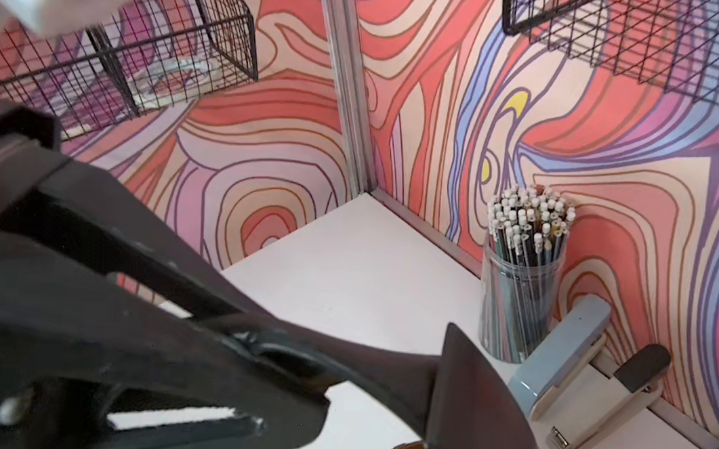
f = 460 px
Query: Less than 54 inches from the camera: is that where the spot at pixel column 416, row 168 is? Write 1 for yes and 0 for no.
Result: 1
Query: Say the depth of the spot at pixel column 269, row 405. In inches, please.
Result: 5 inches
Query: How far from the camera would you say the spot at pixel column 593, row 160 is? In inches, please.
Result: 18 inches
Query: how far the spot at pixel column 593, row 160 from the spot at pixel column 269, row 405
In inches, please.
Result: 17 inches
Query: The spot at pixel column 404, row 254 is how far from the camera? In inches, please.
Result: 27 inches
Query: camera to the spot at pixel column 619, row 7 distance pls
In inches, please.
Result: 15 inches
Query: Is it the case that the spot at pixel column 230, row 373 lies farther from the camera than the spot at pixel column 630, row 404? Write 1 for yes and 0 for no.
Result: 0
